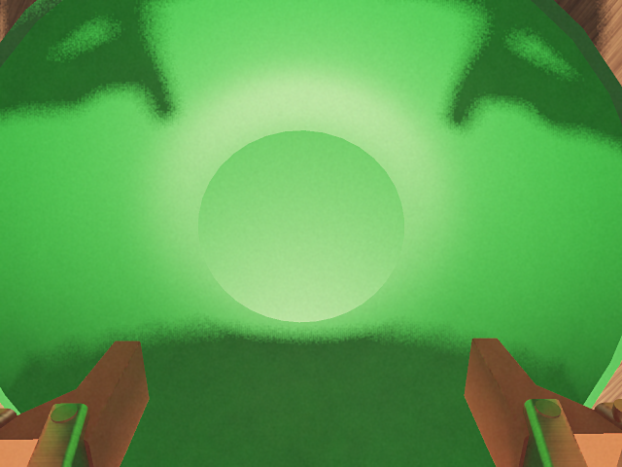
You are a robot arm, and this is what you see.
[request] Straight-line distance, the bowl near (307,218) to the surface at (558,81)?
[reply] 9.1 cm
[request] From where this photo was taken, how far away is the bowl near (307,218)?
[reply] 18.2 cm
[request] what is distance between the surface at (84,183) and the surface at (120,159)
[reply] 1.4 cm
[request] Quick one: depth of the surface at (84,183)?
[reply] 15.6 cm
[request] Estimate how far the surface at (170,305) lies from the surface at (430,436) in the physical scene.
[reply] 10.8 cm
[request] The surface at (170,305) and the surface at (586,325): which one is nearer to the camera?
[reply] the surface at (586,325)
